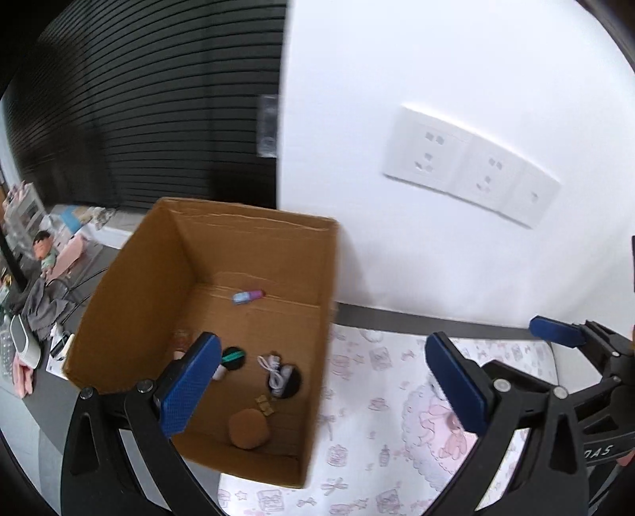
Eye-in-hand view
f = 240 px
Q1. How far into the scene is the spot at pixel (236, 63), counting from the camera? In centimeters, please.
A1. approximately 21 centimeters

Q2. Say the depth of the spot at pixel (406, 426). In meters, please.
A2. approximately 0.33 meters

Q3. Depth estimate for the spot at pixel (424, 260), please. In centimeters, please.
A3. approximately 35 centimeters

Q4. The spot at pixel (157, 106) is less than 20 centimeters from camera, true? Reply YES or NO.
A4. NO

